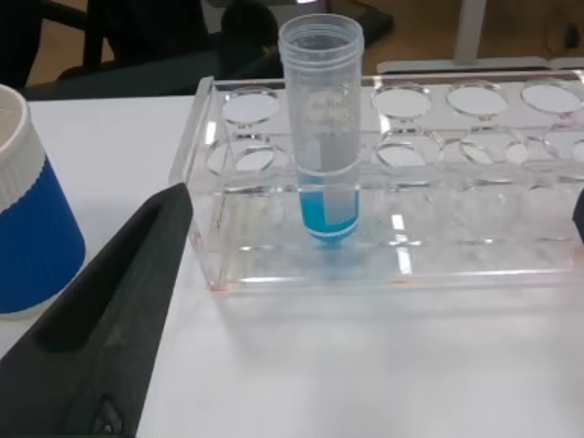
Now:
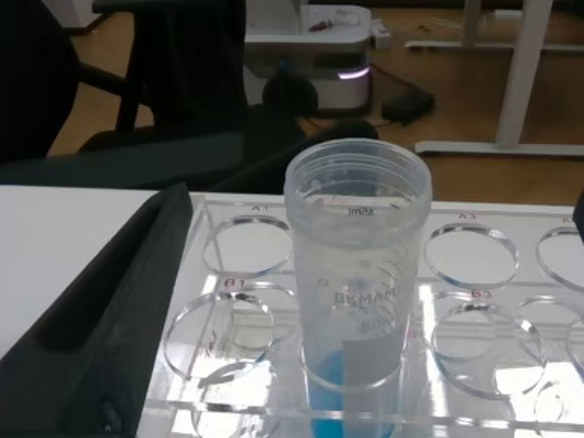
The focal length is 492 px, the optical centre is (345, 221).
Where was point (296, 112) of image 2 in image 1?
[258, 42]
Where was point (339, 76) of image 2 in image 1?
[296, 1]
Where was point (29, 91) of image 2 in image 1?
[0, 28]
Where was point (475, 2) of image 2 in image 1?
out of view
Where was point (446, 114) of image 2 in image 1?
[405, 34]
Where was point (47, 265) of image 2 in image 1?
[82, 157]
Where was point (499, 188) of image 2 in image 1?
hidden
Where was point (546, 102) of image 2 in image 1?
[502, 15]
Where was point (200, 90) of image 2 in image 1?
[159, 21]
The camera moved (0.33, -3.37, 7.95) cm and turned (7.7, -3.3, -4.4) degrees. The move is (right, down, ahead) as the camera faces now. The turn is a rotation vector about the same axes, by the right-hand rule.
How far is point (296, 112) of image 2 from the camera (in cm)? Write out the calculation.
Same point in image 1: (258, 42)
Lens distortion: small
With the camera's turn undone = (258, 42) rotated by (-7.7, 3.3, 4.4) degrees = (301, 110)
Parallax in x = 301 - 296 = 5 px, too small to triangulate
Estimated depth ~ 181.7 cm
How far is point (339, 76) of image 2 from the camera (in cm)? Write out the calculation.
Same point in image 1: (296, 1)
Lens distortion: small
With the camera's turn undone = (296, 1) rotated by (-7.7, 3.3, 4.4) degrees = (340, 75)
Parallax in x = 340 - 339 = 1 px, too small to triangulate
Estimated depth ~ 174.1 cm
